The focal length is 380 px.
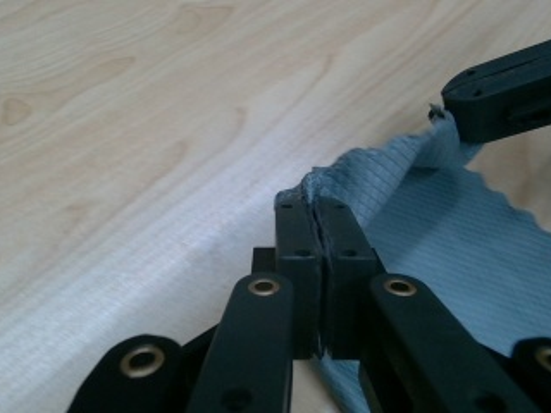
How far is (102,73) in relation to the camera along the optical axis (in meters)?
0.177

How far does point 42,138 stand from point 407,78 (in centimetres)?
18.2

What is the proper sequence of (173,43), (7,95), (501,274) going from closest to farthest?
1. (501,274)
2. (7,95)
3. (173,43)

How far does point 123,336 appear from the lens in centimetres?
12.4

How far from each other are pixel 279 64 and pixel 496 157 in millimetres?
120

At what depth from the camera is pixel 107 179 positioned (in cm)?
15.1

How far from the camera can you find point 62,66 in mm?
176

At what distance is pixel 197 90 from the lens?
180 millimetres

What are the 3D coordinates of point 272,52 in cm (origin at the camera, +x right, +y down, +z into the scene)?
(-0.1, -8.3, 20.1)

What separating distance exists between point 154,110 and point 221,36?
0.205ft

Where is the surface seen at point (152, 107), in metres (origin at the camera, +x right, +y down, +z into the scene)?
(-0.057, -0.046, 0.172)

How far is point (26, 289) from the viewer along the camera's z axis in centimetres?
12.7

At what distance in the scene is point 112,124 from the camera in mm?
164

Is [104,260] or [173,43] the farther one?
[173,43]

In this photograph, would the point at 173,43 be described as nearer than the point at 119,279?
No

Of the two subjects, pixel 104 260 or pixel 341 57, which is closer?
pixel 104 260

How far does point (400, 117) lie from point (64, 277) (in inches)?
6.52

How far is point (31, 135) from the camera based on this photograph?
0.511ft

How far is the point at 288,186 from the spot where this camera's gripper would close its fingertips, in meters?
0.050

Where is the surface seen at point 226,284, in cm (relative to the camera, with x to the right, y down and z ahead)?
(-1.8, 2.9, 13.7)

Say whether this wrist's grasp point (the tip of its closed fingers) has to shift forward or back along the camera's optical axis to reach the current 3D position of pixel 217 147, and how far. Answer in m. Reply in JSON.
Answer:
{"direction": "forward", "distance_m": 0.052}

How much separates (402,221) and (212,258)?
7.0 centimetres

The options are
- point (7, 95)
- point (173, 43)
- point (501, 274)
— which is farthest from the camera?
point (173, 43)

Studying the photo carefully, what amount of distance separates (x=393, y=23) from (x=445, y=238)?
0.159 meters

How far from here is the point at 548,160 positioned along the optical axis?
19.0cm

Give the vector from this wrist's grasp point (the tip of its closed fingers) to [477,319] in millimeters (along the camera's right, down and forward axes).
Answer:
(54, 28, 3)

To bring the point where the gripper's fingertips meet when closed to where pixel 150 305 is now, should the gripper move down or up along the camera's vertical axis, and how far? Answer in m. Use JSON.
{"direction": "down", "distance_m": 0.027}
